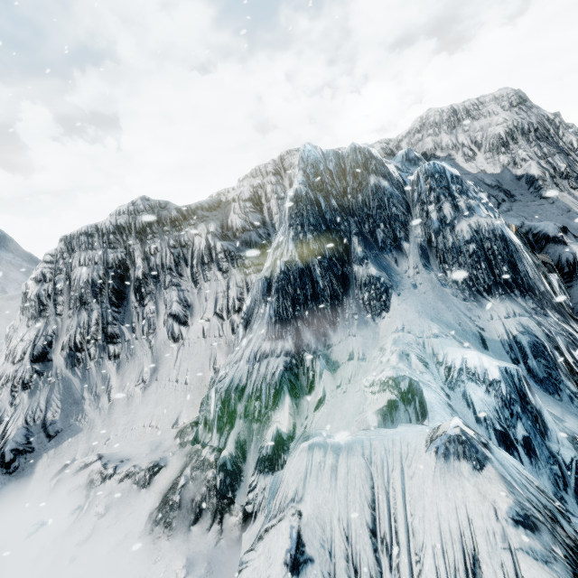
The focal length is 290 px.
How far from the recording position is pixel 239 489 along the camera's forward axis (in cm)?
387

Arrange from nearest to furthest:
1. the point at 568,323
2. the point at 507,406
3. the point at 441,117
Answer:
the point at 507,406 < the point at 568,323 < the point at 441,117

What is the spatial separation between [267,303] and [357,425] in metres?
2.86

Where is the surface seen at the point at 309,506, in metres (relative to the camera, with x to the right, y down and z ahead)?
(0.17, 1.86, 2.48)

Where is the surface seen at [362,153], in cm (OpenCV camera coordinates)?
(205, -378, 805)

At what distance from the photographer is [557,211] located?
716cm

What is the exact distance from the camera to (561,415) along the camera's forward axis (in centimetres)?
336

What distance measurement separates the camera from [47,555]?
158 inches

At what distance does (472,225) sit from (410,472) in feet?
16.9

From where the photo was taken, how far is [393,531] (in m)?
2.17

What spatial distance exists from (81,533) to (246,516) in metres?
2.56

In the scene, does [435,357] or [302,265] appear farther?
[302,265]

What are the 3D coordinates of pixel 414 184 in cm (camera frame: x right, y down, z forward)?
(312, -260, 721)

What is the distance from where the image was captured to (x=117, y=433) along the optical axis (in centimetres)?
601

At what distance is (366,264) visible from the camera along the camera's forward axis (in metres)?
5.93

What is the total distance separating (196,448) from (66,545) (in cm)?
203

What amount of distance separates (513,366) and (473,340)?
1.06 metres

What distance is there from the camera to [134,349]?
7547 millimetres

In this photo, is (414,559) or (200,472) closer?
(414,559)

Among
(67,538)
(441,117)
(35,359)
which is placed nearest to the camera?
(67,538)

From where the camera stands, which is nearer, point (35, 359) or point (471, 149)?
point (35, 359)

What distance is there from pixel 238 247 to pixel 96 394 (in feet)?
17.5

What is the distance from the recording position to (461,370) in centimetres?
356
